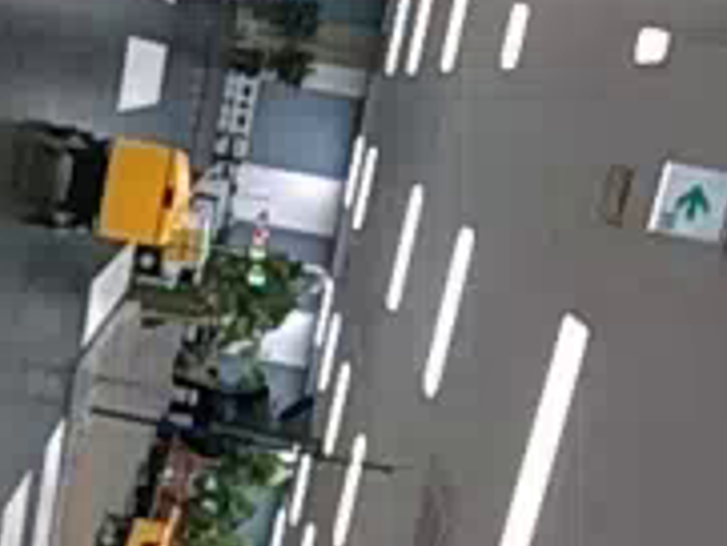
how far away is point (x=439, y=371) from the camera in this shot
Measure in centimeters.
635.6 centimeters
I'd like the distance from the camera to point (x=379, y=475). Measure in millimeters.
7642 millimeters
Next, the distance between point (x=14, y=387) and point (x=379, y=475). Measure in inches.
147.9 inches
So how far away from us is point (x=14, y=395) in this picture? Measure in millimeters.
4758 millimeters
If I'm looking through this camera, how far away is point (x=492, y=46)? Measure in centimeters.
674.6 centimeters
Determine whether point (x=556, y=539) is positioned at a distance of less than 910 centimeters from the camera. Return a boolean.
true
